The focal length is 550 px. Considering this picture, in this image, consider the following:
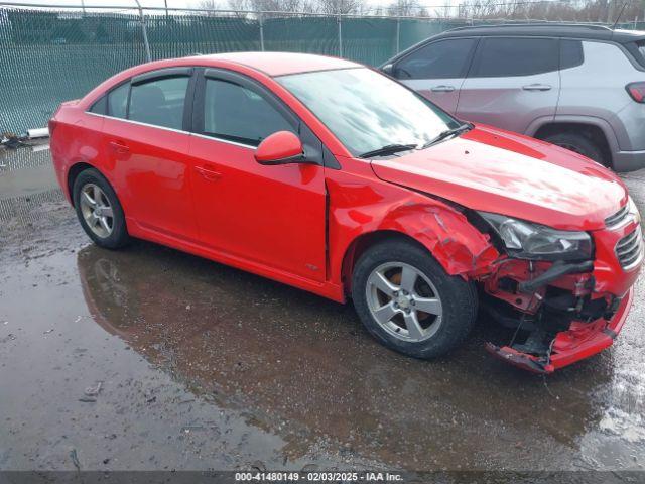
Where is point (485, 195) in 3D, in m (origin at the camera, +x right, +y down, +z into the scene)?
(0.87, -0.25, 2.95)

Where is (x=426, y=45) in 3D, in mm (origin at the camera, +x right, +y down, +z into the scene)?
(1318, -2477, 6930)

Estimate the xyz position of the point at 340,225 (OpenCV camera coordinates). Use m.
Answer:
(0.11, -0.10, 3.31)

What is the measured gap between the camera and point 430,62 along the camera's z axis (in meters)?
6.96

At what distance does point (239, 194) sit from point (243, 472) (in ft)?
5.99

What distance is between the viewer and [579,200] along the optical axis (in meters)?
3.00

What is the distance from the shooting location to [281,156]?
129 inches

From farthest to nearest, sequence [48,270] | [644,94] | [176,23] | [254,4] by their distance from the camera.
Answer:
1. [254,4]
2. [176,23]
3. [644,94]
4. [48,270]

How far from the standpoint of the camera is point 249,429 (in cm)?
281

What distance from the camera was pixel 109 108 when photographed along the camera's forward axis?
15.2 feet

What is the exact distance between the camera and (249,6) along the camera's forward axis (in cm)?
2986

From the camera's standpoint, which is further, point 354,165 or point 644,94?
point 644,94

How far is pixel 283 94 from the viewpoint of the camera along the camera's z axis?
3.60 metres

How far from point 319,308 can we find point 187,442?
1483 mm

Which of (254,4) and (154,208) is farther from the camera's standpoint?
(254,4)

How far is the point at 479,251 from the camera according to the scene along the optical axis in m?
2.85

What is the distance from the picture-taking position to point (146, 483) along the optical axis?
250 cm

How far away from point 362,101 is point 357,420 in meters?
2.19

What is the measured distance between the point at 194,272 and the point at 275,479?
7.73ft

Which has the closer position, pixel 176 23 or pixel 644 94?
pixel 644 94

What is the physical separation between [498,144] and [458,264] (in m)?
1.32

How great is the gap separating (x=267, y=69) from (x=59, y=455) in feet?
8.89

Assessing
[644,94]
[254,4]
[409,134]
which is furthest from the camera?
[254,4]
